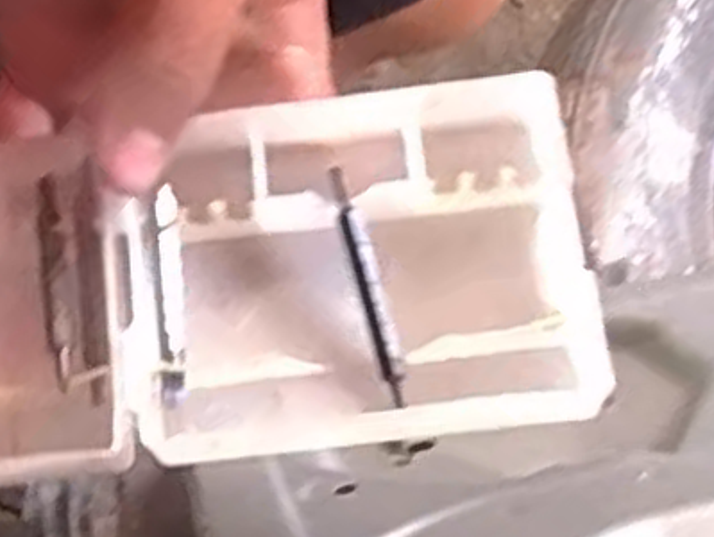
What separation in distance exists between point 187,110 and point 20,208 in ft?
0.193

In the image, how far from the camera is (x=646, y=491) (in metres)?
0.353

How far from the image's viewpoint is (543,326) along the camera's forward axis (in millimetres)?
293

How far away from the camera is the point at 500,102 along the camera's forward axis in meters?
0.310

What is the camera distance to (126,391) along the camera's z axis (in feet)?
0.912

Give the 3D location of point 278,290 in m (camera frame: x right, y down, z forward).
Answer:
(-0.020, 0.006, 0.309)

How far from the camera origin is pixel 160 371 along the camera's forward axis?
28.2 centimetres

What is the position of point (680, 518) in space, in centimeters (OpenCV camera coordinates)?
(8.9, 6.9, 33.3)

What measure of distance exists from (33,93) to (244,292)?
0.268 feet

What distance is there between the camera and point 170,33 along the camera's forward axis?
27.4 cm

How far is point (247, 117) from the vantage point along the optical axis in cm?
30.8

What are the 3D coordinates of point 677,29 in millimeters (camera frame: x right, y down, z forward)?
(170, -127, 667)

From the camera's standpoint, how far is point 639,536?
0.325 m

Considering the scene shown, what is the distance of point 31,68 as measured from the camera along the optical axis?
0.325 m

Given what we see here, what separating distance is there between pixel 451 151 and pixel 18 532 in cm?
50.9
